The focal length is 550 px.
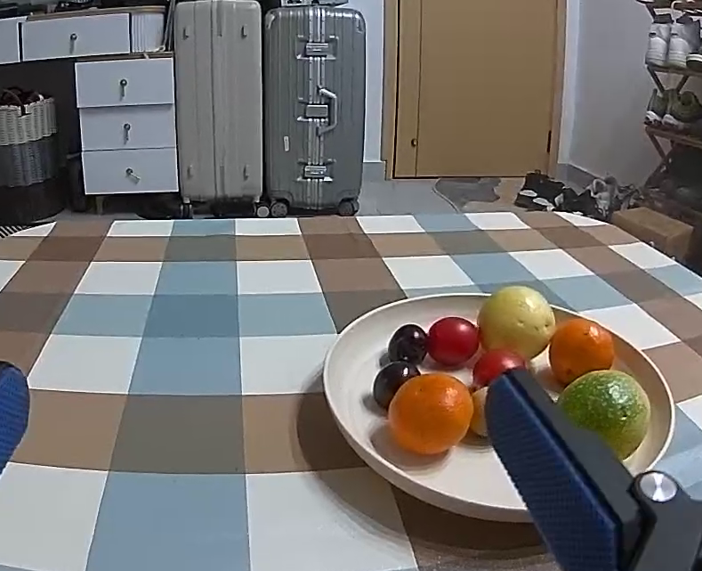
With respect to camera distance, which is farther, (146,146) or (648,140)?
(648,140)

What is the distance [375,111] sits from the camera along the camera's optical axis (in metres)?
2.334

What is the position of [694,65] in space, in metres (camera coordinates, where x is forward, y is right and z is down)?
(1.326, 1.076, -0.598)

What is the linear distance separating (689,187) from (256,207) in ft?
4.937

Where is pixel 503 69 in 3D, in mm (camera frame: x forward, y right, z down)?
(2392, 753, -989)

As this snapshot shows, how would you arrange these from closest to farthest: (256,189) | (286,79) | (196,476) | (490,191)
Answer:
(196,476) < (286,79) < (256,189) < (490,191)

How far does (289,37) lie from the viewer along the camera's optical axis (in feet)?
5.428

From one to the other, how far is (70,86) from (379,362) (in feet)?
6.285

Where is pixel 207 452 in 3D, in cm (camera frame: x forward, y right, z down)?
(25.1, -6.6, 8.3)

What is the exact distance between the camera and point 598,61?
227.2cm

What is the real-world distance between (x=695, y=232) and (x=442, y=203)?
102.1 cm

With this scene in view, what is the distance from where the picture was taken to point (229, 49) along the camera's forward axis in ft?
5.354

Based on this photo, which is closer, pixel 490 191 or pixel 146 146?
pixel 146 146

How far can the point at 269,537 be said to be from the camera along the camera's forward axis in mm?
209

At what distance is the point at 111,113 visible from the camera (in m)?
1.636

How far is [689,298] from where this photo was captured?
436 mm

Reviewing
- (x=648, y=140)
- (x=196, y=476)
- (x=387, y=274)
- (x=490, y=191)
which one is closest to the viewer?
(x=196, y=476)

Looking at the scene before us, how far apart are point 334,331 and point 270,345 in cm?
4.6

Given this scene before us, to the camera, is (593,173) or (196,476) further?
(593,173)

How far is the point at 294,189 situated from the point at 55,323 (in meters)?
1.569

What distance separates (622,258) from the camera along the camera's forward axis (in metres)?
0.518

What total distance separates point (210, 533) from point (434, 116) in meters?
2.409

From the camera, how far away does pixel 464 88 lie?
7.840 ft
